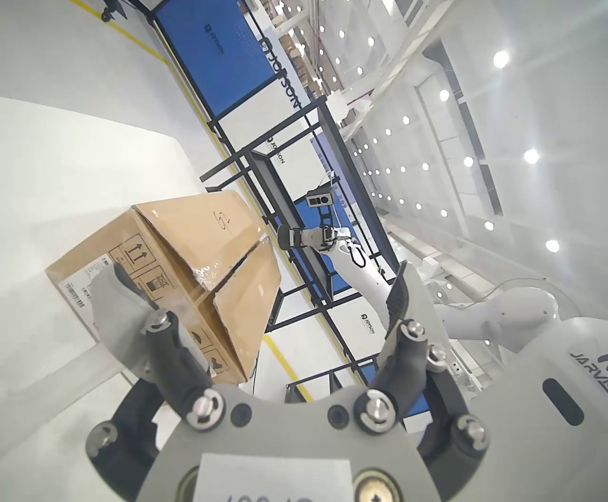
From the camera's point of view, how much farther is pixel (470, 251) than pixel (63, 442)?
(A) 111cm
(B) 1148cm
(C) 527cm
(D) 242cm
(C)

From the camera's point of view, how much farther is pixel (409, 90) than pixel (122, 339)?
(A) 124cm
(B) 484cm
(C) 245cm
(B)

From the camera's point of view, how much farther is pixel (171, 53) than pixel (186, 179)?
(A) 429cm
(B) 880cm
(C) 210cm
(C)

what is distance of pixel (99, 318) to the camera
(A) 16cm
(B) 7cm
(B)

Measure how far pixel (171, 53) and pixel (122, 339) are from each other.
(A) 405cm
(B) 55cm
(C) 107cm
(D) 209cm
(A)

